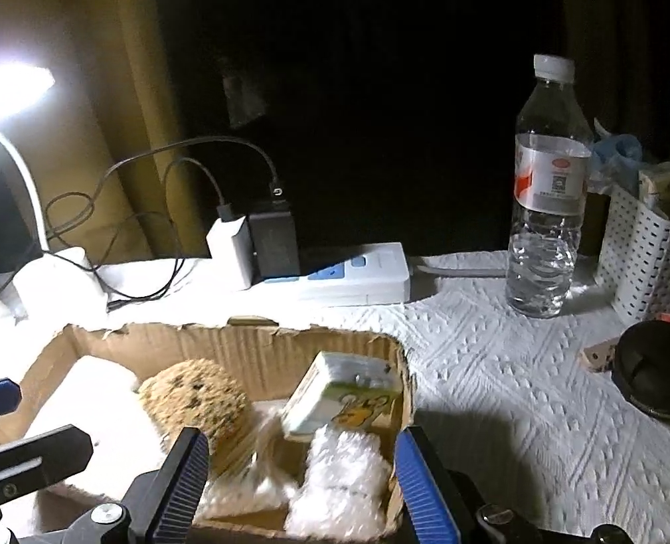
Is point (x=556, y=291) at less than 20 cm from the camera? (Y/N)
N.
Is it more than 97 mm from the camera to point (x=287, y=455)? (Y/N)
Y.
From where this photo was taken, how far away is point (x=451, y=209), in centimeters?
60.7 cm.
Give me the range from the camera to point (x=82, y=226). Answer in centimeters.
49.4 cm.
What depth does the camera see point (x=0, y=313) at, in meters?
0.355 m.
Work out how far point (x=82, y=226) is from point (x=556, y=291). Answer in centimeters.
57.8 cm.
